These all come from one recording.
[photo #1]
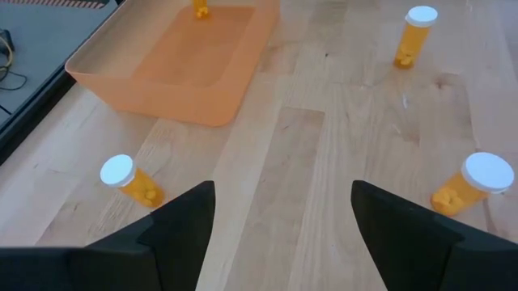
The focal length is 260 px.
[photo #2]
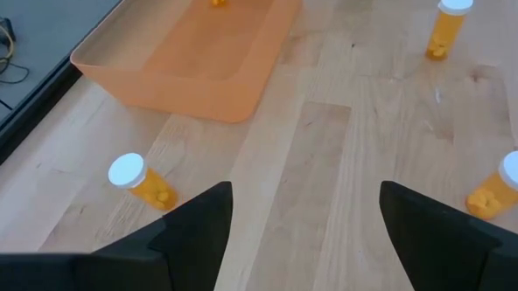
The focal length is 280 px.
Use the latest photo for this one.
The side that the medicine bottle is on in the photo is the right.
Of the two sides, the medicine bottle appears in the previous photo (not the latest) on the right.
